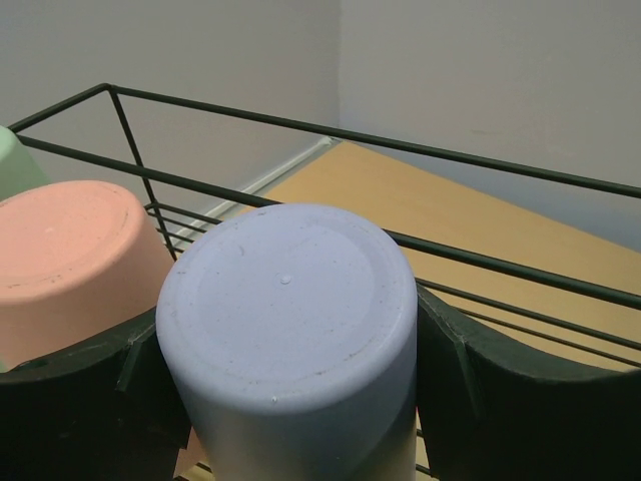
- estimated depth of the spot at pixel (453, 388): 9.2 cm.
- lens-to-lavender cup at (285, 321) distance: 8.7 cm.
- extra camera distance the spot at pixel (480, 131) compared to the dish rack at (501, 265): 42.7 cm.
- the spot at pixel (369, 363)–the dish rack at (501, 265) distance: 9.3 cm.
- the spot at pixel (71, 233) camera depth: 12.5 cm.
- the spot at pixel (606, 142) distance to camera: 48.2 cm.
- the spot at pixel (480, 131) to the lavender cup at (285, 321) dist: 57.7 cm.
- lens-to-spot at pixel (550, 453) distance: 5.7 cm.
